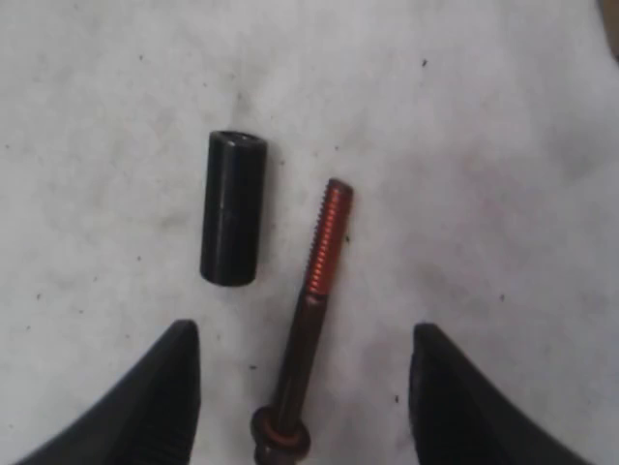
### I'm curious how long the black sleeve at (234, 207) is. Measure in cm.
4.3

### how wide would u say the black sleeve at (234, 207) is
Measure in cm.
1.5

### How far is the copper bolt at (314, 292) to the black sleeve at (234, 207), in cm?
3.6

